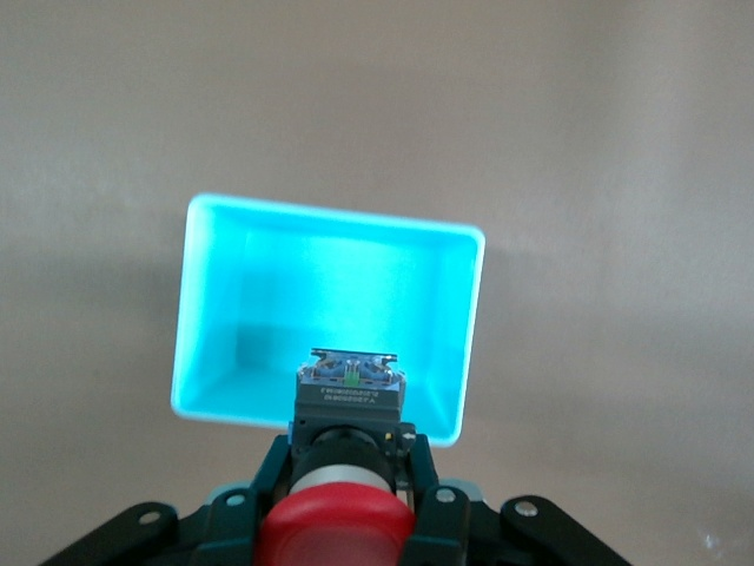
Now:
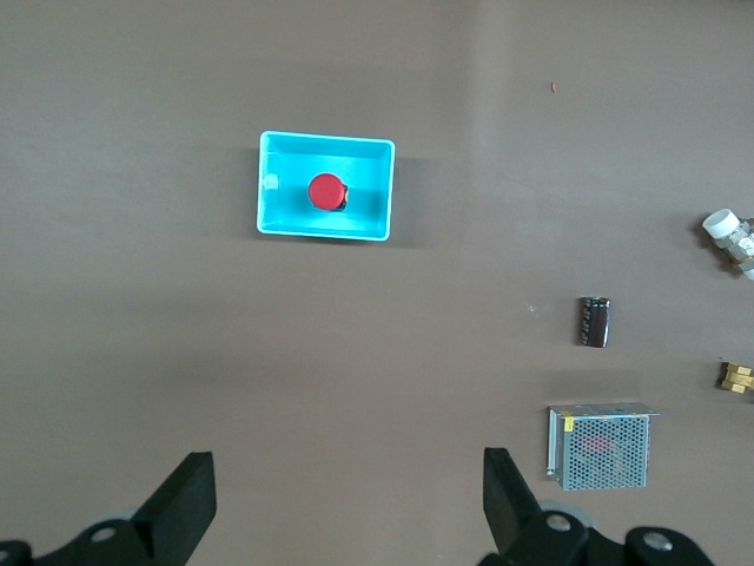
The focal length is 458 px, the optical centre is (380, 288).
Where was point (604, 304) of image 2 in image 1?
out of view
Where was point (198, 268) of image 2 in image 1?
[74, 436]
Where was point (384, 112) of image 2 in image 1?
[451, 159]
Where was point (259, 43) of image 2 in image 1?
[216, 13]
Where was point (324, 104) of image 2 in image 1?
[335, 137]
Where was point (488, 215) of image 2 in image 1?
[636, 362]
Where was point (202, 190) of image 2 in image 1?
[89, 289]
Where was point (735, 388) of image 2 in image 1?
out of view
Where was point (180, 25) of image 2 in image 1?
out of view
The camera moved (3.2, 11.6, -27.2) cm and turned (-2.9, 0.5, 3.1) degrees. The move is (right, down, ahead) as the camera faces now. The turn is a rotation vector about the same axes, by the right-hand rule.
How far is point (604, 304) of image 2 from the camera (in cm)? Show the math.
Match in image 1: out of view, so can't triangulate
Depth by eye ≈ 56.9 cm
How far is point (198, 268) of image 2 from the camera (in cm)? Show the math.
Match in image 1: (74, 436)
Lens distortion: small
Without the rotation = (74, 436) rotated by (2.9, -0.5, -3.1) degrees = (81, 428)
Disparity in y = 428 - 268 = 160 px
Pixels from centre = 428 - 288 = 140 px
Depth = (focal length · move down - pixels from centre · move ahead) / disparity = (458 · 11.6 - 140 · (-27.2)) / 160 = (5312.8 - (-3808)) / 160 = 9120.8 / 160 = 57.0 cm
